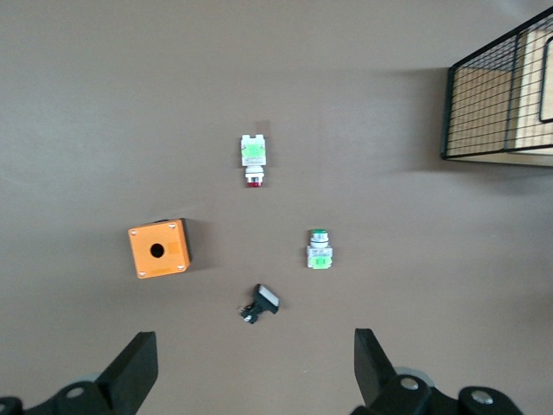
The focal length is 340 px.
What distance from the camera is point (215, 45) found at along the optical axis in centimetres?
53.3

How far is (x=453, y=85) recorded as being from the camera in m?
0.561

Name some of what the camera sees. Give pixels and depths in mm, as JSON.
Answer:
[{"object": "red button", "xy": [252, 156], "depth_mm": 532}, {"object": "green-capped switch", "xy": [319, 249], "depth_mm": 552}, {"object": "orange box", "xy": [160, 247], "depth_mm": 504}]

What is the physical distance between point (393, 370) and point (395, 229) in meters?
0.500

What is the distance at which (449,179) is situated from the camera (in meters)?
0.586

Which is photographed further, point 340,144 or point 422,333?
point 422,333

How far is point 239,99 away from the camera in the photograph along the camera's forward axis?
545 mm

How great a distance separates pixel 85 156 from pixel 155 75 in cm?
17.3

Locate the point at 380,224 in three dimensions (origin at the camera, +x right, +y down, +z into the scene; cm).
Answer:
(17.7, 2.3, 58.4)

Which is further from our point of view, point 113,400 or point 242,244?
point 242,244

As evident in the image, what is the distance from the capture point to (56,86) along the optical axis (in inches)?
20.47

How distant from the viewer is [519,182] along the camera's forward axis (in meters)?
0.596

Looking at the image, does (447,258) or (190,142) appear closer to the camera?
(190,142)

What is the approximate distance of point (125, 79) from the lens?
527mm

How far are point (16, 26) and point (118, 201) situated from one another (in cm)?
30.0

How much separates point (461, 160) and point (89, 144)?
626mm

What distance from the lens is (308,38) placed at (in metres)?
0.543

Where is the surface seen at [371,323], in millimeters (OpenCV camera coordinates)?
(167, 203, 602)
